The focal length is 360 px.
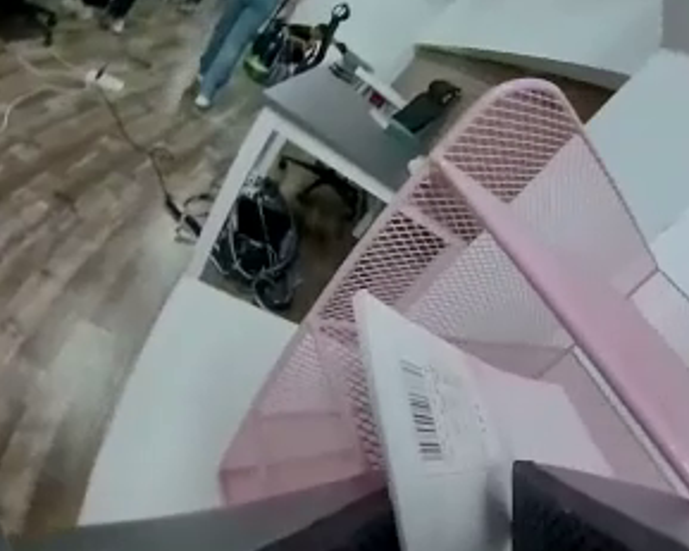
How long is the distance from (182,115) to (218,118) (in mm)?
310

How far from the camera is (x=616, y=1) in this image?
88.1cm

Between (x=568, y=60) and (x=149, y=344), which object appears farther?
(x=568, y=60)

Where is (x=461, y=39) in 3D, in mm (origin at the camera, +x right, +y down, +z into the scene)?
(827, -1951, 2543)

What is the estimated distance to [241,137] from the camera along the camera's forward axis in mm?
2559

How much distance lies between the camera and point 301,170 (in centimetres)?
271.3

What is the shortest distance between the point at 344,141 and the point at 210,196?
1.027 m

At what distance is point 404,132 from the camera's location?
1.707m

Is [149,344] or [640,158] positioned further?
[640,158]

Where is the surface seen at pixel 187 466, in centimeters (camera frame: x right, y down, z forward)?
(-11.4, 12.7, 23.8)

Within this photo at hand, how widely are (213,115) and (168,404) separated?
8.850 ft

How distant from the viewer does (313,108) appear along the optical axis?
1.126m

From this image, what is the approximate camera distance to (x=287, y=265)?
1.745 metres

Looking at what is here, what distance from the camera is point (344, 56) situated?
441.4 centimetres

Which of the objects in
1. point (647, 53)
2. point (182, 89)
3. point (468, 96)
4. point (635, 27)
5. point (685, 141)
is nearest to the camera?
point (685, 141)

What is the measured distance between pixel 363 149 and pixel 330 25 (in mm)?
2750

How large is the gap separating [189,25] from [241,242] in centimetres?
366.7

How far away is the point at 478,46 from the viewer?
79.32 inches

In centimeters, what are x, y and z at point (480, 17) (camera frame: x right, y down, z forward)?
(95.2, -212.6, 243.1)

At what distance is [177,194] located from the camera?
173.9 cm

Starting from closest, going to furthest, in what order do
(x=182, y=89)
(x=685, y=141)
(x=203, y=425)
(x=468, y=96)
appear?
(x=203, y=425), (x=685, y=141), (x=468, y=96), (x=182, y=89)

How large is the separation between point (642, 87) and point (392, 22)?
224.32 inches

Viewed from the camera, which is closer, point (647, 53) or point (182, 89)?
point (647, 53)
